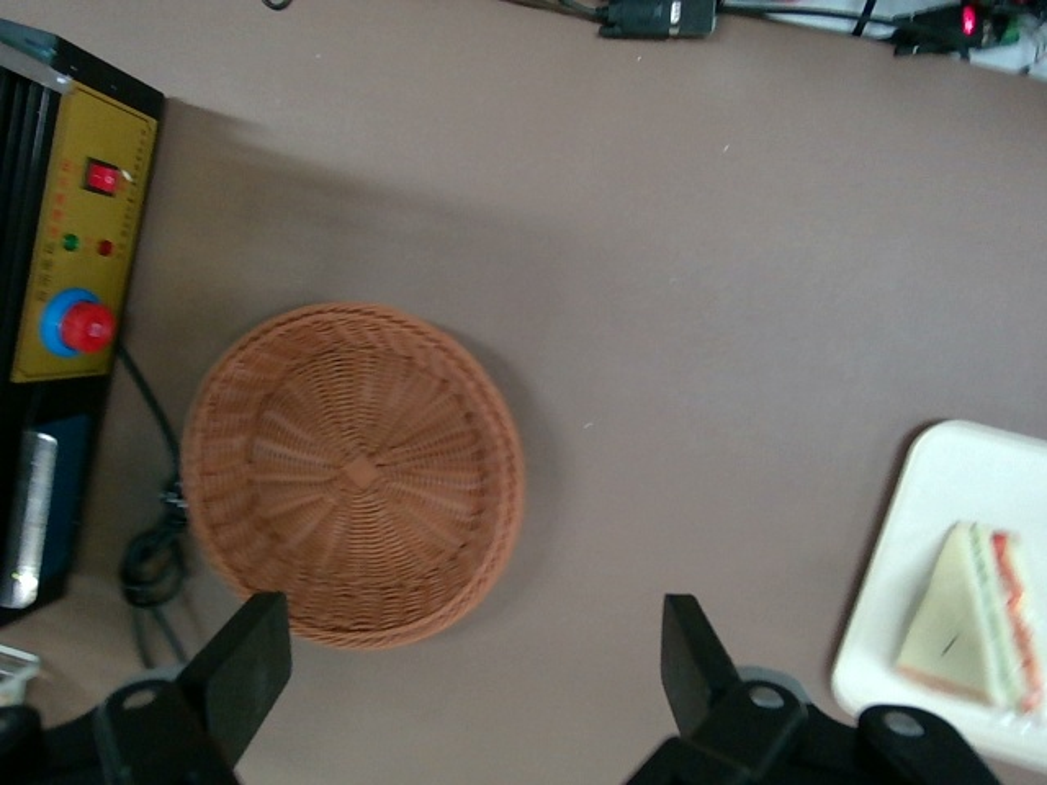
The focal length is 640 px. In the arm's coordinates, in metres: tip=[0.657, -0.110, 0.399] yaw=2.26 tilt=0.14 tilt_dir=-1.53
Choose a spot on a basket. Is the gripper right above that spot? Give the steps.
Basket: pixel (354, 458)
Going straight down, the gripper lands at: (562, 423)
Error right in the image ≈ -0.185 m
Error up in the image ≈ -0.031 m
Image right, in the arm's axes = (cos(yaw), sin(yaw)) = (cos(2.26), sin(2.26)) = (-0.636, 0.772)
Image up, in the arm's axes = (-sin(yaw), cos(yaw)) = (-0.772, -0.636)
Move = error right · image right + error up · image up = -0.185 · (-0.636, 0.772) + (-0.031) · (-0.772, -0.636) = (0.142, -0.123) m
New position = tip + move = (0.657, -0.110) + (0.142, -0.123) = (0.799, -0.233) m
Distance to move = √(0.142² + (-0.123)²) = 0.188 m
Lined up (within 0.02 m)? 0.188 ≥ 0.02, so no
